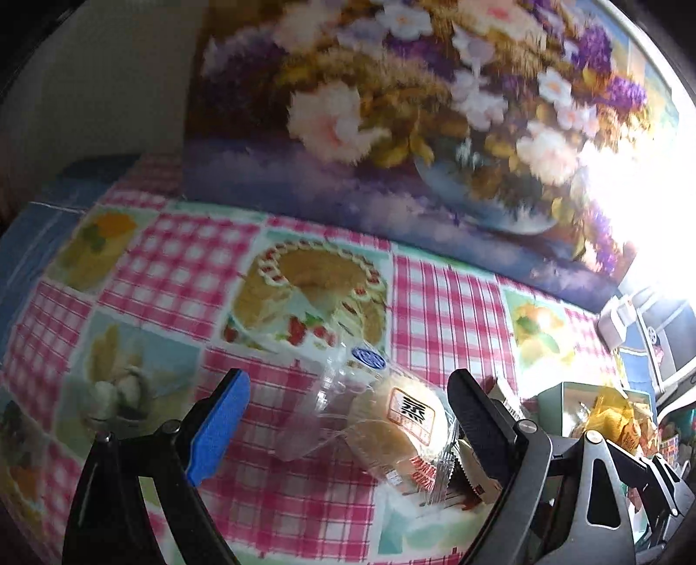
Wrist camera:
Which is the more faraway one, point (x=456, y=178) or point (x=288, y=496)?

point (x=456, y=178)

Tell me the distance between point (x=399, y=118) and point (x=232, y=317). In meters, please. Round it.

0.20

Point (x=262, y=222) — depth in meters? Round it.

0.24

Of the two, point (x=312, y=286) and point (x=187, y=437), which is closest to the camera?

point (x=187, y=437)

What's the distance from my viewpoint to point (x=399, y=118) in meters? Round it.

0.18

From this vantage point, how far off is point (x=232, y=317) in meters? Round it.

0.18

